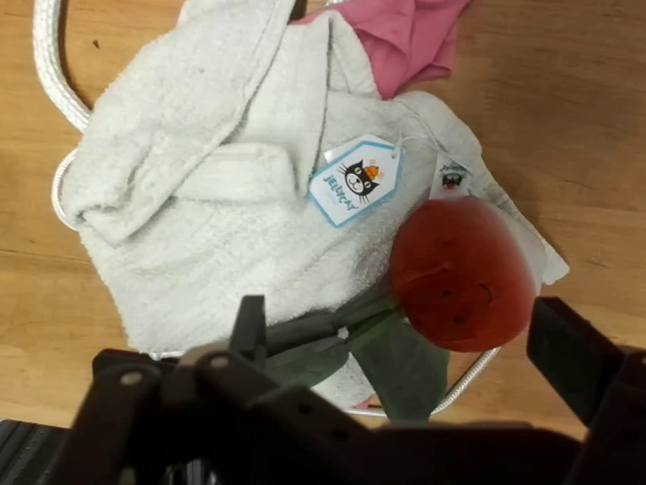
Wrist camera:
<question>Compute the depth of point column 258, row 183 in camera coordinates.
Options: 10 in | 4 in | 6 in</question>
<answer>10 in</answer>
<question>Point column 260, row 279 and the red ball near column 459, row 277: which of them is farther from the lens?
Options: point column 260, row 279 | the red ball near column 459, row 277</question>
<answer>point column 260, row 279</answer>
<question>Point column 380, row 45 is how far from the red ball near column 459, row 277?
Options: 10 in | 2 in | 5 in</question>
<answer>5 in</answer>
